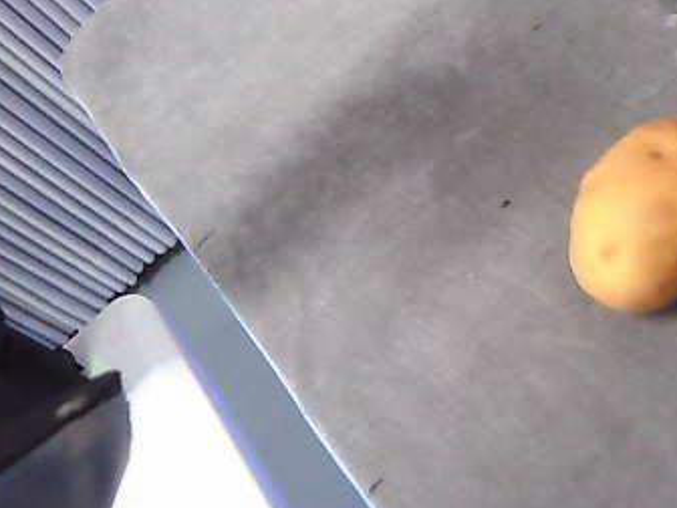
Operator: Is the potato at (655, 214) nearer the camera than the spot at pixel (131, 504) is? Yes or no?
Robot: Yes.
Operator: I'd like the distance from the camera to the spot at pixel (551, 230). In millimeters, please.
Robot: The depth is 456mm.
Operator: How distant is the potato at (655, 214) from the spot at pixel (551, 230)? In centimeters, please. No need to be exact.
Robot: It comes to 9cm.
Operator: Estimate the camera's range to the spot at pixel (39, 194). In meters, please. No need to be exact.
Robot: Around 1.63m.
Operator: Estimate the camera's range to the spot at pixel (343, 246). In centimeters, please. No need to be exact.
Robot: About 53cm from the camera.
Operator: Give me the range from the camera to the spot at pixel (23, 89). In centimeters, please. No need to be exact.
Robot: 152cm, roughly.
